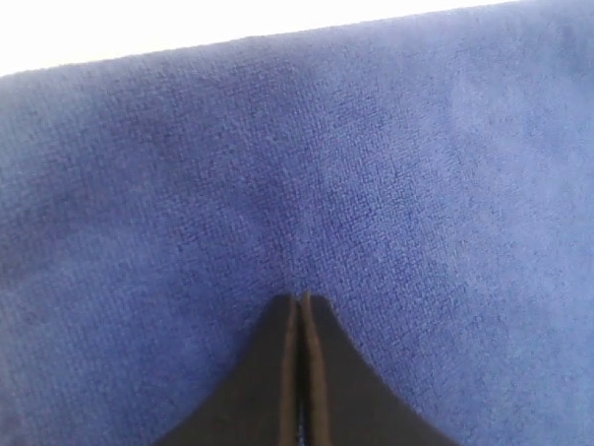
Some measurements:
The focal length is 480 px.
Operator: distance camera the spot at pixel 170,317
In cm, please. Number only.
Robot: 10.4
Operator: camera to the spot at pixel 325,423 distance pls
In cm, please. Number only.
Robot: 6.8
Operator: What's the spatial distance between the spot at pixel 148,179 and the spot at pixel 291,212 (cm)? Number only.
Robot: 3.4
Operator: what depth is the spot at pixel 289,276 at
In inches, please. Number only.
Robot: 4.6
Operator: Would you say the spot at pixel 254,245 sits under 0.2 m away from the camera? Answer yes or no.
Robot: yes
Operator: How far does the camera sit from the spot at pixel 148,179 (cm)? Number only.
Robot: 10.4
